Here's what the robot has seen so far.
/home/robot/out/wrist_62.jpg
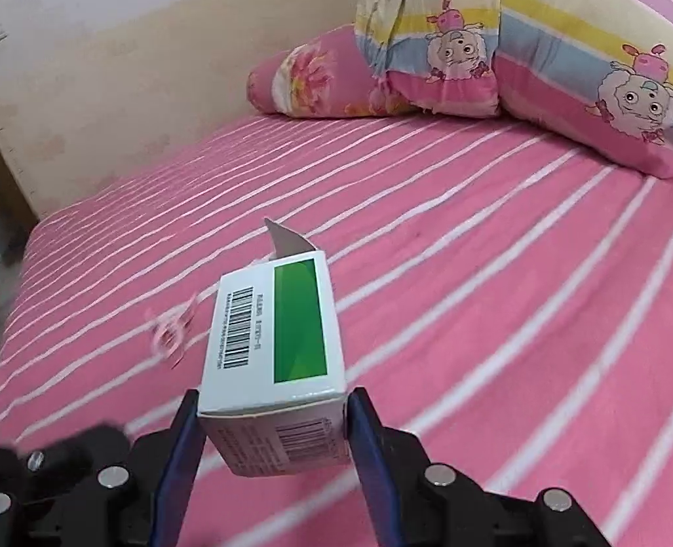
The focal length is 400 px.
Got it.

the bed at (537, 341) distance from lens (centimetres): 25.2
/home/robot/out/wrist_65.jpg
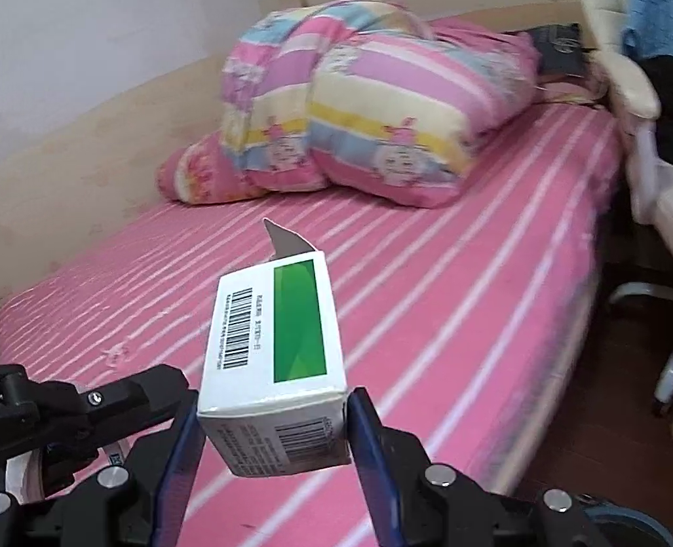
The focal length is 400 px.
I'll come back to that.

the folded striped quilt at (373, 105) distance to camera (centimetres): 67.5
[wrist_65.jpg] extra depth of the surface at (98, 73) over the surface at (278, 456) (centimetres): 141.6
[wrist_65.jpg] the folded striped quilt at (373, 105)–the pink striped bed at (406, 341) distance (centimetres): 43.8
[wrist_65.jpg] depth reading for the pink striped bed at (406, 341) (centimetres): 44.3
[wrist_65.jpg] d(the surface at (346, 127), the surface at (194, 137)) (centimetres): 152.2
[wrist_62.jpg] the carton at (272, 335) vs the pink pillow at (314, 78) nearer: carton
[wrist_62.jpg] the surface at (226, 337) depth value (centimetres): 11.9
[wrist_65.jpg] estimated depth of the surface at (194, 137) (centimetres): 196.1
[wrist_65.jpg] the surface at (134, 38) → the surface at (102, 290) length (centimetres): 151.5
